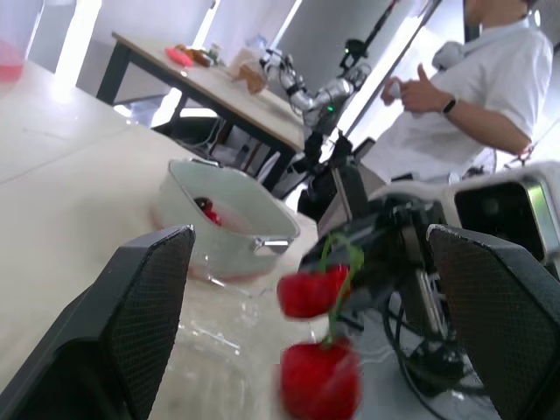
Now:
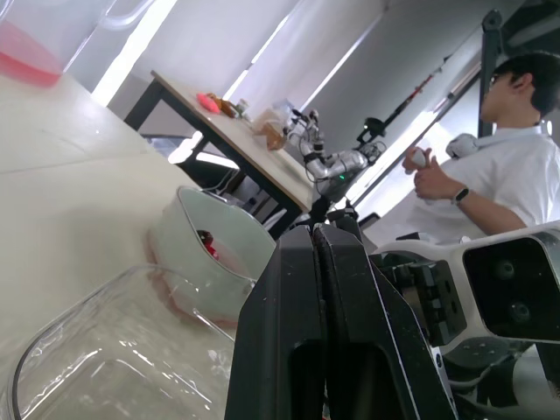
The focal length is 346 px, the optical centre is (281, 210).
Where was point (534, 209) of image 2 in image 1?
[524, 109]
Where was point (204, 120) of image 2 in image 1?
[179, 76]
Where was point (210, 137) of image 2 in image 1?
[189, 93]
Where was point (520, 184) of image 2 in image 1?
[508, 86]
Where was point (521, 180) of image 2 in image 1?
[509, 82]
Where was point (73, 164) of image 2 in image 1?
[63, 158]
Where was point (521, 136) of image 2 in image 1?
[507, 33]
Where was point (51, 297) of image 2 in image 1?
[80, 288]
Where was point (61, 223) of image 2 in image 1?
[69, 219]
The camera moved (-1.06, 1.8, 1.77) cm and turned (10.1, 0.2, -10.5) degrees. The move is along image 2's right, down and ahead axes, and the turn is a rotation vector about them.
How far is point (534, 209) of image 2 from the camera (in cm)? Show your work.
Match in image 1: (524, 109)
Lens distortion: small
With the camera's turn undone = (524, 109) rotated by (-10.1, -0.2, 10.5) degrees = (525, 216)
Disparity in x = 525 - 534 = -9 px, too small to triangulate
Estimated depth ≈ 89.6 cm
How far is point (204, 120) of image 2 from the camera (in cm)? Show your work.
Match in image 1: (179, 76)
Lens distortion: small
With the camera's turn undone = (179, 76) rotated by (-10.1, -0.2, 10.5) degrees = (203, 127)
Disparity in y = 127 - 120 = 7 px, too small to triangulate
Estimated depth ≈ 122.2 cm
